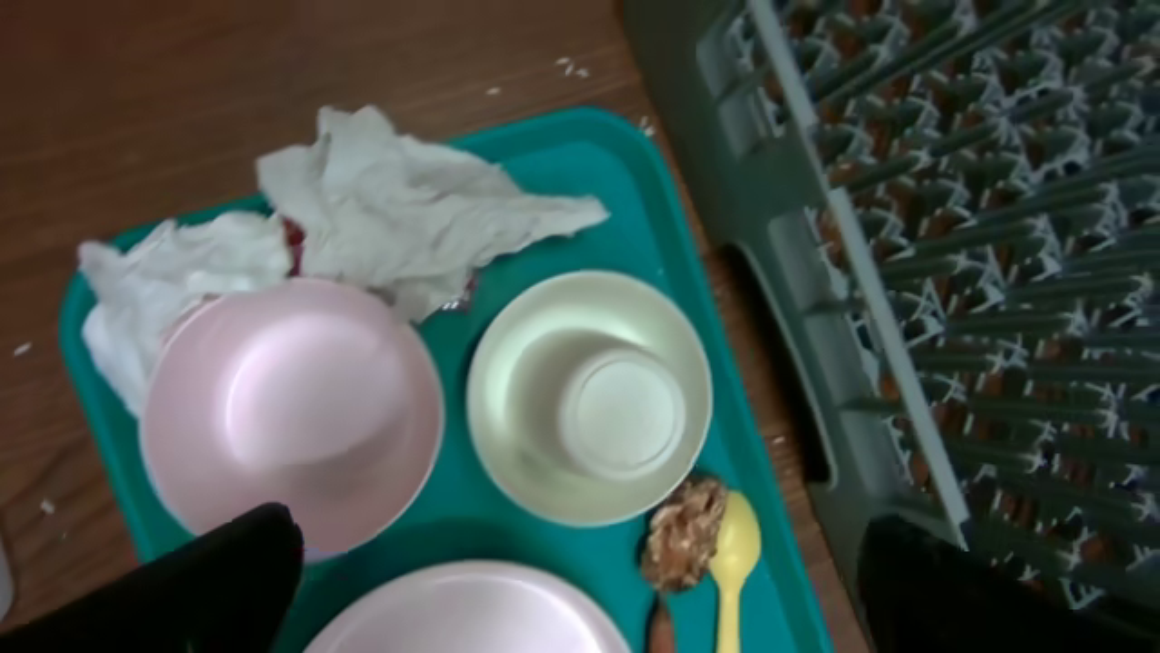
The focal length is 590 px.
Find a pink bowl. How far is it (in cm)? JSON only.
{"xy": [290, 418], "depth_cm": 28.7}
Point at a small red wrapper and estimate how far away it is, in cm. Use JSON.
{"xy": [290, 236], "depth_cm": 24.1}
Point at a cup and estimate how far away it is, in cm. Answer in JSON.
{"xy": [617, 409], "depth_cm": 23.8}
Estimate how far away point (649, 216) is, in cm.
33.4
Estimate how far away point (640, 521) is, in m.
0.331
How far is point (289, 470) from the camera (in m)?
0.284
